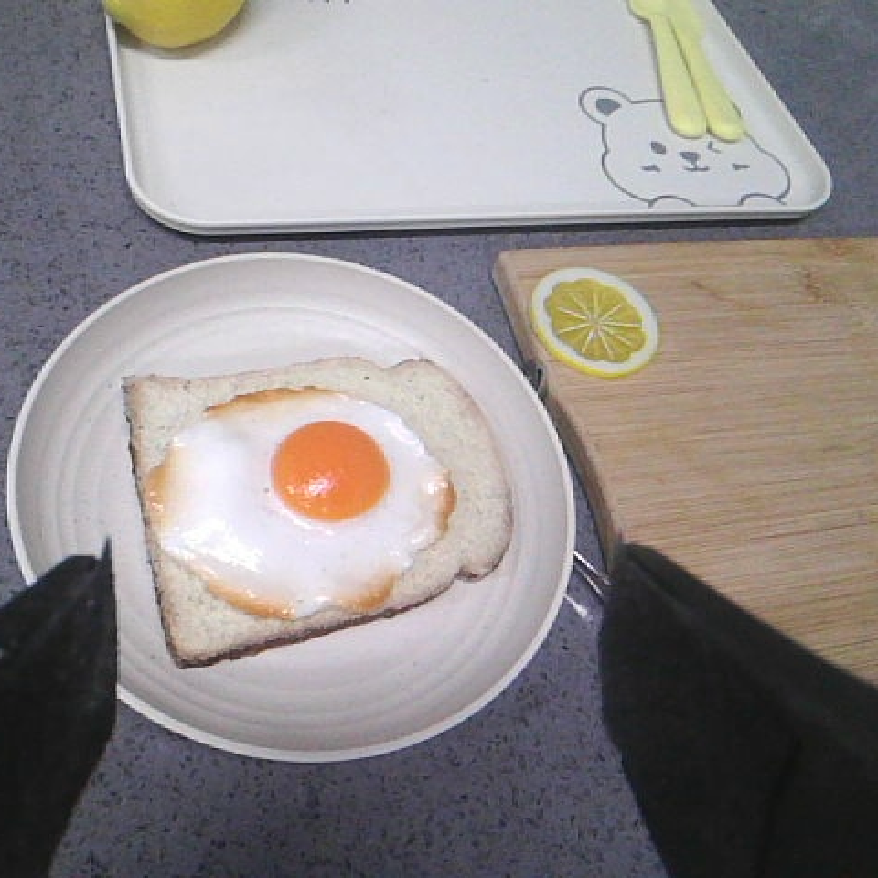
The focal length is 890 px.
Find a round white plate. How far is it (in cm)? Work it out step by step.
Pixel: (364, 690)
Edges: (126, 291), (465, 716)
Size in pixels = √((465 - 126)² + (716 - 291)²) = 544 px
Physical size ≈ 19.4 cm
Distance from the camera = focal length × physical size / size in pixels = 890 × 19.4 / 544 = 31.7 cm
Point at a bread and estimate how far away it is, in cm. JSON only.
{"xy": [205, 630], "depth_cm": 28.6}
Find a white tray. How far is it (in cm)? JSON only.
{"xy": [328, 114], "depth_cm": 46.2}
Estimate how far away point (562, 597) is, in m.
0.305
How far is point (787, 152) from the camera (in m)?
0.512
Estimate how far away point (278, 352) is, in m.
0.366
